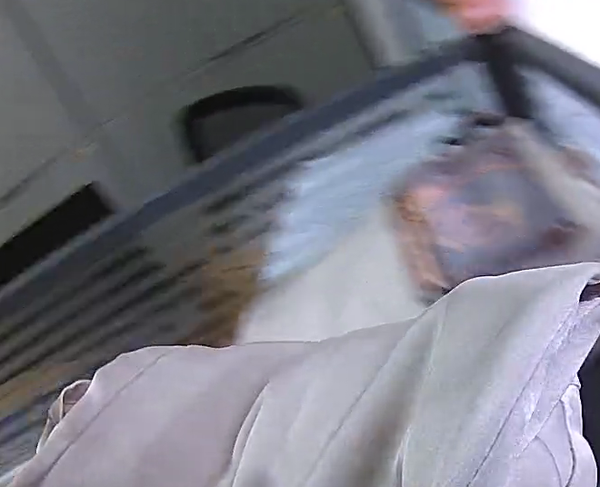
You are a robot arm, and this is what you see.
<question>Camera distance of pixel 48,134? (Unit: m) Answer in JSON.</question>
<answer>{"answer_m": 2.21}</answer>
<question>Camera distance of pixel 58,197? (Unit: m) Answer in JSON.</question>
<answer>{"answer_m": 2.31}</answer>
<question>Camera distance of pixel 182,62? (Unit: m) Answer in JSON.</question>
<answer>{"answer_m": 2.14}</answer>
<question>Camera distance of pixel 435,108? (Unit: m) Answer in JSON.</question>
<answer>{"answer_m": 0.63}</answer>
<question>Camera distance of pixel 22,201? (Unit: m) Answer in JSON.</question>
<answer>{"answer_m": 2.30}</answer>
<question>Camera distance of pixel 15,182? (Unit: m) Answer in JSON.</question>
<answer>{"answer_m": 2.28}</answer>
